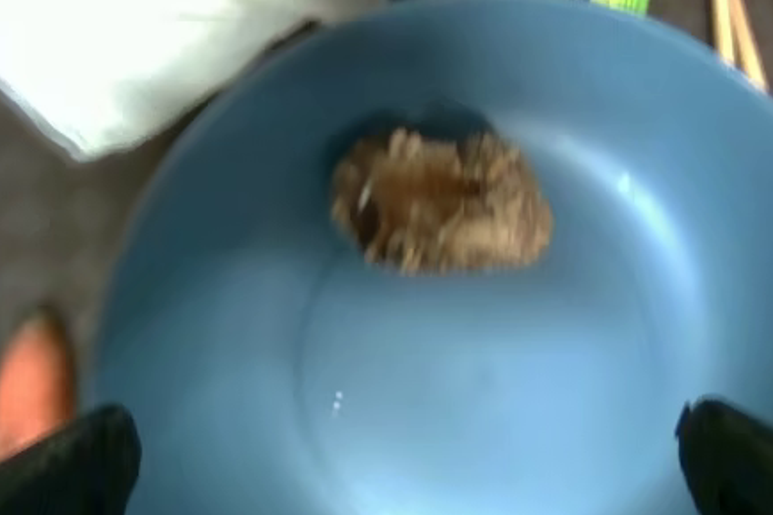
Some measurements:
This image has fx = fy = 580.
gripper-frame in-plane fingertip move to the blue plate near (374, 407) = Left 0.011m; down 0.054m
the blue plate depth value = 0.176m
